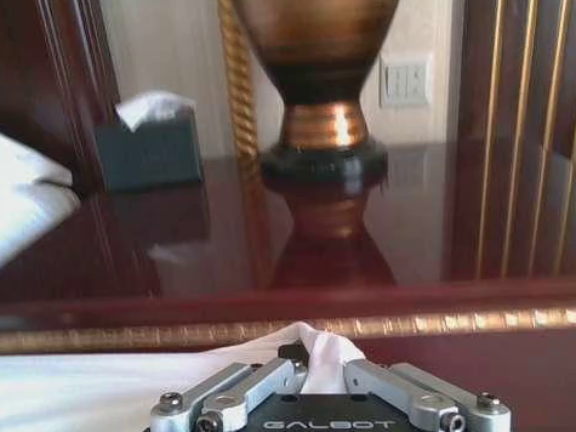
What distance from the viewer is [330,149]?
0.663 m

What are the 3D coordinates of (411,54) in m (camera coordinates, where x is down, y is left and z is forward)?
(-0.297, -0.228, 0.891)

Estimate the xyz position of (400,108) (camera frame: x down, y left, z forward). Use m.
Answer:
(-0.205, -0.217, 0.927)

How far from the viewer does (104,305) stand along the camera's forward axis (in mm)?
410

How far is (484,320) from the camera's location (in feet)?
1.294

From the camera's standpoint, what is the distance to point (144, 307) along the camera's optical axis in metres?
0.409

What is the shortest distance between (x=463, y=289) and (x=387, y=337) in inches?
2.97

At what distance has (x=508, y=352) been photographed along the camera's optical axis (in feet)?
1.326

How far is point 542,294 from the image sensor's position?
1.255 ft

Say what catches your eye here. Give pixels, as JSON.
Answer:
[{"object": "lamp", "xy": [317, 47]}, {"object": "dark wooden nightstand", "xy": [417, 242]}]

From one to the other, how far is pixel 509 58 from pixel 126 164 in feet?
2.255

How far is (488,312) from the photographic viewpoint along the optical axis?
39.2 cm

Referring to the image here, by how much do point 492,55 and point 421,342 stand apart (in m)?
0.658

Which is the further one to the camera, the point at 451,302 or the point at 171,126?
the point at 171,126

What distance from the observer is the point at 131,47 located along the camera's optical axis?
899mm

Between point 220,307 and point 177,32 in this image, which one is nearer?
point 220,307

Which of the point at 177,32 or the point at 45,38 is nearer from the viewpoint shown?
the point at 45,38

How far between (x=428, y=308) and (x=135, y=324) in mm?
254
